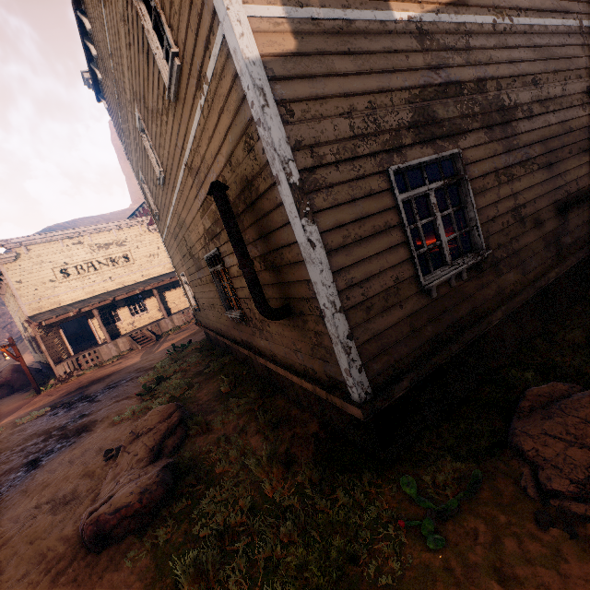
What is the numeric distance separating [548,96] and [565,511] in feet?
20.5

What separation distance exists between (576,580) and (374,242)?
3105 millimetres

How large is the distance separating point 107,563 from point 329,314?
13.6 feet

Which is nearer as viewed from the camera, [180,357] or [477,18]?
[477,18]

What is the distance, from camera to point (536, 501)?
2.68m

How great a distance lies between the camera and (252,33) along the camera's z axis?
2689mm

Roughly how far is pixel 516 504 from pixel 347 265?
2.72 meters

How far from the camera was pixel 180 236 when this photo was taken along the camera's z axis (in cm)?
902

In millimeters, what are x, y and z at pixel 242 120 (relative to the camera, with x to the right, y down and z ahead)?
(-551, -1848, 3121)

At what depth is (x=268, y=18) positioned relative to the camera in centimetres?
279

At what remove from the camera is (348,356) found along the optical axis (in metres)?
3.15

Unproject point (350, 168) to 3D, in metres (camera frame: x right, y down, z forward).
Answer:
(0.61, -1.38, 3.21)

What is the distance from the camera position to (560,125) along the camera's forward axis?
5.33 metres

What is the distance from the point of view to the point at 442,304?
386cm

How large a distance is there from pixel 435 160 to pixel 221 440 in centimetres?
562

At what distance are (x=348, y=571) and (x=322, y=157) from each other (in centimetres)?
393

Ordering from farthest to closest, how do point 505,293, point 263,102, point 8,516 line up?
point 8,516, point 505,293, point 263,102

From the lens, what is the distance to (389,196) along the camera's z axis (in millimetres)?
3459

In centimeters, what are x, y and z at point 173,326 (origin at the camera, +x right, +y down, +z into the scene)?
(-916, 240, 2230)

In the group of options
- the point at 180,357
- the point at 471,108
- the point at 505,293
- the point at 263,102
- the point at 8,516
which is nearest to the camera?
the point at 263,102

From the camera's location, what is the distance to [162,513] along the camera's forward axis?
13.2 feet
